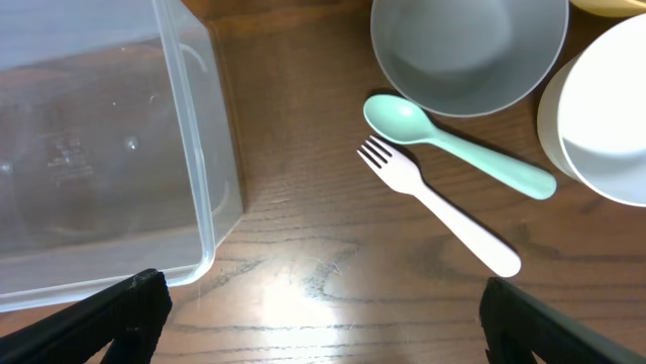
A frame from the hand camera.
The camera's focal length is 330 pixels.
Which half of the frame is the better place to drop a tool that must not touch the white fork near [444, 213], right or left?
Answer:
Left
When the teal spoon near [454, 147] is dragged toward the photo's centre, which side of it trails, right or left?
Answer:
Right
